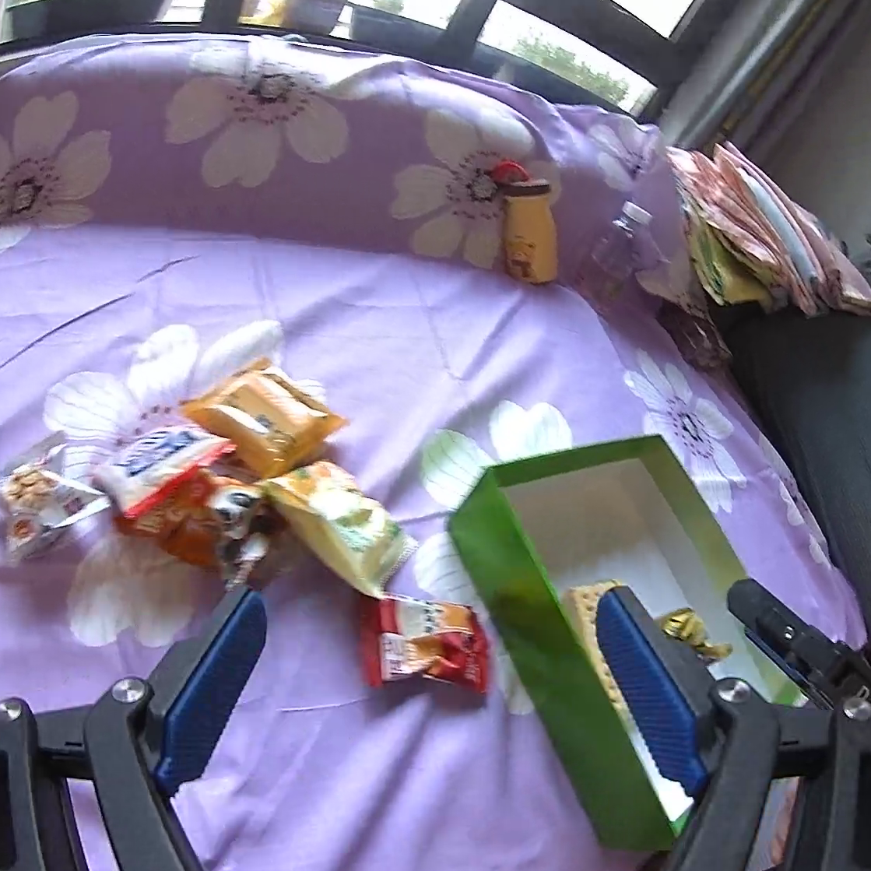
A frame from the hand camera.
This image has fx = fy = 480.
With image x growing to the right, if the target is the small silver-white packet at (x=39, y=501) and the gripper is at the yellow bottle at (x=529, y=229), is the error (target x minus gripper x) negative or positive?
[1] negative
[2] positive
1
Approaching the orange packet at (x=264, y=419) to sweep it apart from the small silver-white packet at (x=39, y=501): come at it from the right or left, in camera terms?
[1] left
[2] right
1
If the white-and-red bag at (x=163, y=463) were pushed directly away from the centre of the photo, which way would it move in the image, right or left?
[1] left
[2] right
1
Which direction, left or right, would you tug the orange packet at (x=264, y=419) to get it nearer the middle of the image?
[1] left
[2] right
2
Which way should the white-and-red bag at (x=163, y=463) slide to get farther from the centre of the photo, left or right?
[1] left
[2] right
1
Suppose a lens blur is added that grows stronger with distance from the camera. Which of the orange packet at (x=264, y=419) or the yellow bottle at (x=529, y=229) would be less blurred?
[1] the orange packet
[2] the yellow bottle
1
